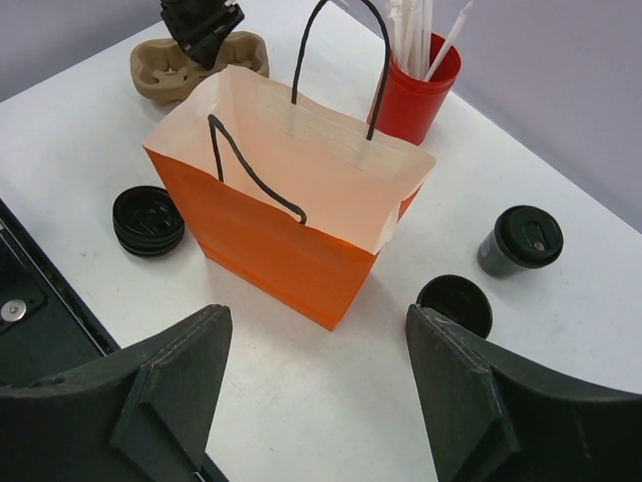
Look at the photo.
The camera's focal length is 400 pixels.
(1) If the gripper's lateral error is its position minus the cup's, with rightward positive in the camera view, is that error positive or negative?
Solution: negative
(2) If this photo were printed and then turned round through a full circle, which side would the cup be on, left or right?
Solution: right
